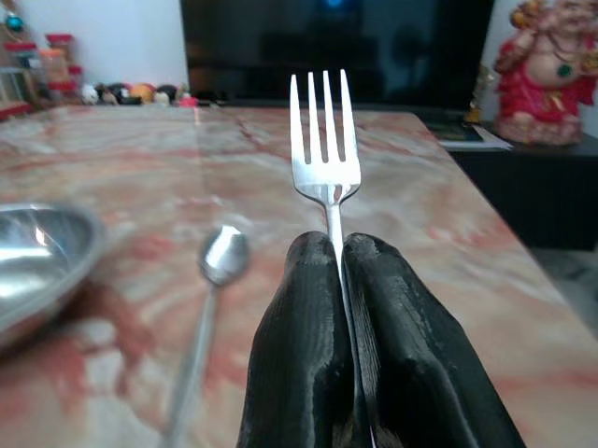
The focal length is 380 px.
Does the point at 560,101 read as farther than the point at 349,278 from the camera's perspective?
Yes

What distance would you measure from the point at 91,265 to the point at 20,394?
0.078 meters

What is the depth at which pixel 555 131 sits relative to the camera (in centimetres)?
120.3

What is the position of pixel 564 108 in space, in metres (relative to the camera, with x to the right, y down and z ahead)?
(0.856, -0.361, 1.213)

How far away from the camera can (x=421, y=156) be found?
0.581 meters

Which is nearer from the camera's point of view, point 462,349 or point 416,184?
point 462,349

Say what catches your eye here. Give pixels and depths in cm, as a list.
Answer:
- fork (326, 175): 12.9 cm

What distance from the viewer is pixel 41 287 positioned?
0.276m

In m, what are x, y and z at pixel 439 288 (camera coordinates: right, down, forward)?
(0.108, 0.053, 0.291)

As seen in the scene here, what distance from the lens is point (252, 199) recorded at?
43.3 centimetres

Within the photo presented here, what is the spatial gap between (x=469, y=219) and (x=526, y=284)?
108 mm

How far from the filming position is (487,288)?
0.291m

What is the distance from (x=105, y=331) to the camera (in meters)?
0.248

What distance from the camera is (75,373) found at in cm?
21.9

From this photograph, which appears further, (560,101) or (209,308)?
(560,101)

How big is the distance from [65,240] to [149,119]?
58.8 cm

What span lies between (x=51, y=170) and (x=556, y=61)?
135.7 centimetres

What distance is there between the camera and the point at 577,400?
20.6cm
